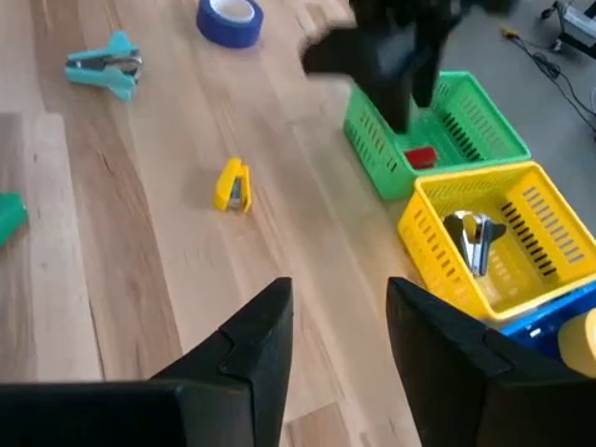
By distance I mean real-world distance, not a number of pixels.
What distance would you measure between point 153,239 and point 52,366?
9.1 centimetres

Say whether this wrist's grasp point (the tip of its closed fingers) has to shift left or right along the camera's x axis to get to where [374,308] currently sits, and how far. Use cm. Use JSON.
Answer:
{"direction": "right", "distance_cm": 4.3}

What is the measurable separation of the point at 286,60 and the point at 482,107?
0.668ft

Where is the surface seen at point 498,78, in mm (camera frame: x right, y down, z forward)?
(1266, -914, 2484)

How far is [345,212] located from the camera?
33.1 cm

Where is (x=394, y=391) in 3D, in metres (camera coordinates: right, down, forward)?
(0.064, 0.111, 0.263)

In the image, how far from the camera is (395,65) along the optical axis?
0.755ft

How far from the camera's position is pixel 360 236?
0.323 m

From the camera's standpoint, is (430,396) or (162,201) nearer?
(430,396)

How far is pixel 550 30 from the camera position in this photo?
317.6cm

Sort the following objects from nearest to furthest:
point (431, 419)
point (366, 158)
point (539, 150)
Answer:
point (431, 419) → point (366, 158) → point (539, 150)

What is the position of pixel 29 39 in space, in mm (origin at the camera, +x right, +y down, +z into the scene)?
(-213, -146, 319)

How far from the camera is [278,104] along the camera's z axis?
1.228 feet

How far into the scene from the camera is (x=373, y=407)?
0.829 ft

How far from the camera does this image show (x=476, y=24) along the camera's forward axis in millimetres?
2806

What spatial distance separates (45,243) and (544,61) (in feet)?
11.159

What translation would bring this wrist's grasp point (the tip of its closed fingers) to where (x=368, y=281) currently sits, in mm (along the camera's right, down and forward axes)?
(40, 25, 194)

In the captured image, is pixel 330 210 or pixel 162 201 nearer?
pixel 162 201

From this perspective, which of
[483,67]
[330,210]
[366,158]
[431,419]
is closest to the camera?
[431,419]

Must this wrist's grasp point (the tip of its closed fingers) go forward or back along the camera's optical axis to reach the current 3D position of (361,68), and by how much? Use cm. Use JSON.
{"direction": "forward", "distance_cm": 11.4}

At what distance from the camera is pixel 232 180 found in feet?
0.955

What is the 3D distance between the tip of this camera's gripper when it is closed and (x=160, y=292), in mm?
173

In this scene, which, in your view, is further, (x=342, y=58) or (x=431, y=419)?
(x=342, y=58)

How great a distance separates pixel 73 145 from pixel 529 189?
0.379m

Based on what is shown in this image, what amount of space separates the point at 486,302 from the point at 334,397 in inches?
4.48

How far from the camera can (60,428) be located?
0.117 ft

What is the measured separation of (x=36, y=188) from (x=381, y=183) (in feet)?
0.833
